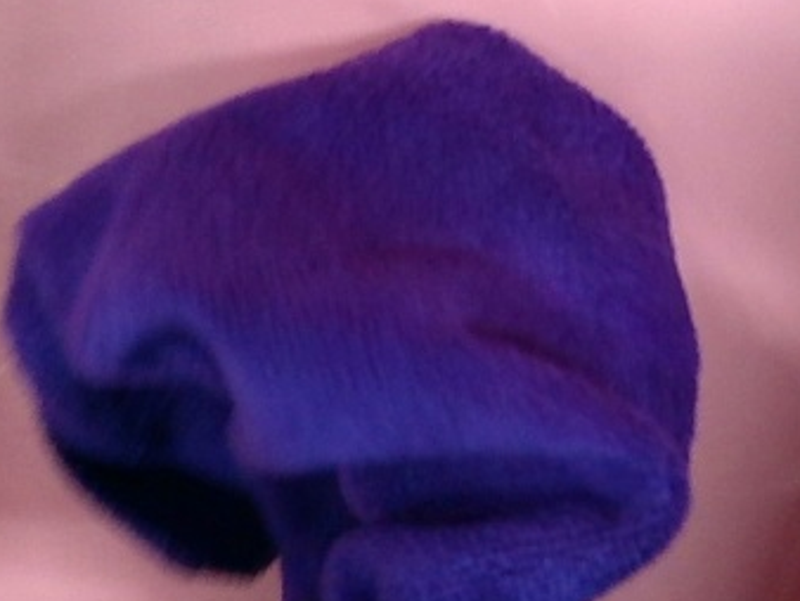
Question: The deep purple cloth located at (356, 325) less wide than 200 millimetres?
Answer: Yes

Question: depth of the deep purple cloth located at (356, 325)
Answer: 102 millimetres

